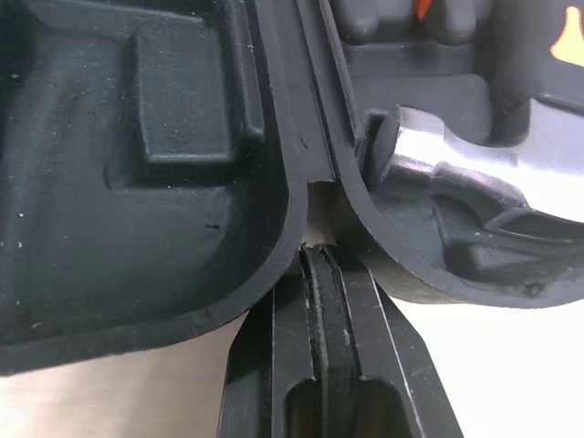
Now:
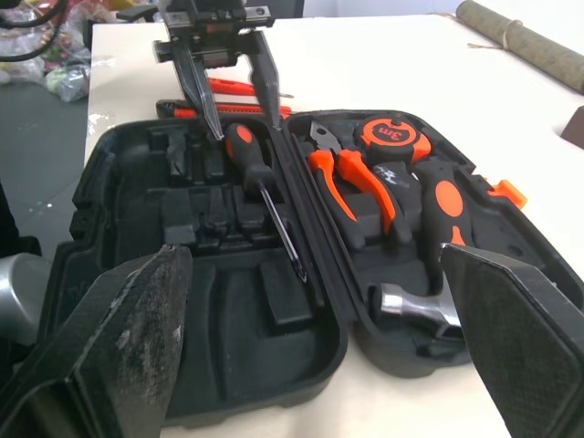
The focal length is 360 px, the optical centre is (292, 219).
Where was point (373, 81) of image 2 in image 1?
out of view
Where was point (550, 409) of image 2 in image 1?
on the gripper
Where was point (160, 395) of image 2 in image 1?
on the gripper
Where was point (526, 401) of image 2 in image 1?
on the gripper
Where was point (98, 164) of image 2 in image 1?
out of view
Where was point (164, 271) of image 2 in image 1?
on the gripper
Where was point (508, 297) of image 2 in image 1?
on the gripper
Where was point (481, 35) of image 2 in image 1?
out of view
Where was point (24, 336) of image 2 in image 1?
out of view
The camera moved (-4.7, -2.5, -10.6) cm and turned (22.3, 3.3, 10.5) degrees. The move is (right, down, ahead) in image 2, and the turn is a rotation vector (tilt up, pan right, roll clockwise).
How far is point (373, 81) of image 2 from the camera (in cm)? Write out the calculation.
Match in image 1: out of view, so can't triangulate
Depth ≈ 48.0 cm
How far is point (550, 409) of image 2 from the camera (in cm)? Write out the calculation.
Match in image 1: it moves with the camera, so can't triangulate
Depth ≈ 6.0 cm
